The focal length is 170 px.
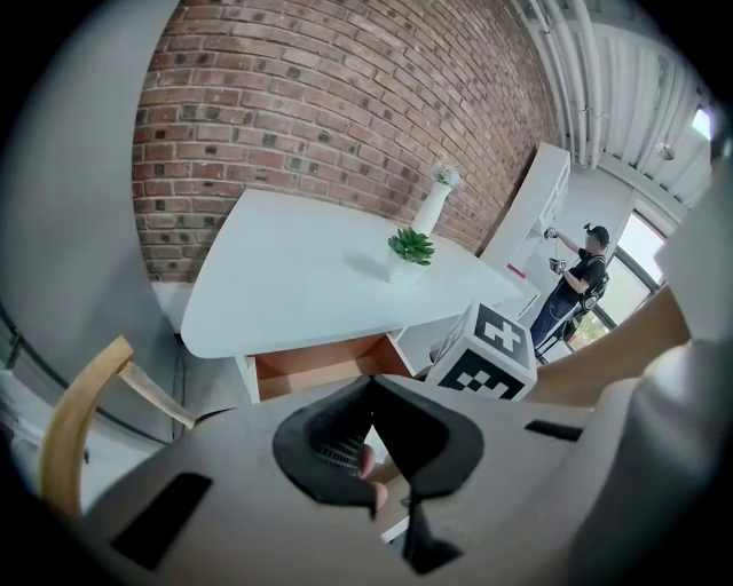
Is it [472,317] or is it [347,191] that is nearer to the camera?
[472,317]

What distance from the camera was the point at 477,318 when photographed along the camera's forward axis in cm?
12.0

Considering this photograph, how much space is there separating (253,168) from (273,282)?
1.795 ft

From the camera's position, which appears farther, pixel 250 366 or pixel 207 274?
pixel 250 366

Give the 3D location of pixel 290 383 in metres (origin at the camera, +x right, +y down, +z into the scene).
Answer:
(-0.161, 0.191, 0.315)

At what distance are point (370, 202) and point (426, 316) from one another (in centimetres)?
65.7

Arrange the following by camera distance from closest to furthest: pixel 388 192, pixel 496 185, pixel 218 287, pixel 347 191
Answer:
pixel 218 287, pixel 347 191, pixel 388 192, pixel 496 185

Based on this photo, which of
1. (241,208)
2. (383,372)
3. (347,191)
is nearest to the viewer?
(241,208)

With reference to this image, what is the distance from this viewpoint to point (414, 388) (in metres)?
0.087

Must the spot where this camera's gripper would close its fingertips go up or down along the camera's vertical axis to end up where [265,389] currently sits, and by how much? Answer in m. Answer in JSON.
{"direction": "down", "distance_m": 0.139}

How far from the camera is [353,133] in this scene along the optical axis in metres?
0.500

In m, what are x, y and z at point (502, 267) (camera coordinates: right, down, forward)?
(1.182, -0.216, 1.303)

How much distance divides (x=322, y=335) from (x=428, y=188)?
94.9 cm

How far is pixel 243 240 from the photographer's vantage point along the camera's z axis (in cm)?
21.7

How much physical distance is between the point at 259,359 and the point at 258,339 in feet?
0.586

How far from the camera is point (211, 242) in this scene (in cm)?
50.7

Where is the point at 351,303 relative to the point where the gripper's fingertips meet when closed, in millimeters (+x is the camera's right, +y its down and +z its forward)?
(-28, -39, 89)

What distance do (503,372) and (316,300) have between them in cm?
17.6

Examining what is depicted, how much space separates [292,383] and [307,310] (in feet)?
0.820

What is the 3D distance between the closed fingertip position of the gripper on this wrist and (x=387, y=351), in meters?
0.299

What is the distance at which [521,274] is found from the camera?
58.69 inches

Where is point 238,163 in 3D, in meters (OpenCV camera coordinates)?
(-0.417, -0.415, 0.402)

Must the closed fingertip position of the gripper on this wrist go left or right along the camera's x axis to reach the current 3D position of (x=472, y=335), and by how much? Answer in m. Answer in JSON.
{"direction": "right", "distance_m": 0.061}

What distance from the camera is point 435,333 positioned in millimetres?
903

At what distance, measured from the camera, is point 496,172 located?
0.932 m

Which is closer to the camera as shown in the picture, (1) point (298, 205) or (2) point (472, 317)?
(2) point (472, 317)

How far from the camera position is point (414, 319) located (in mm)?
222
